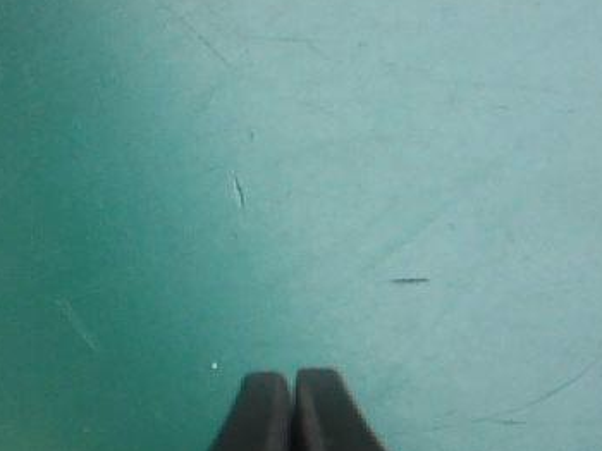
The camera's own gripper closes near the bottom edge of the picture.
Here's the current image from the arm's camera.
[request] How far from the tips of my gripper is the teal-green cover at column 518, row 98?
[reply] Roughly 0.138 metres
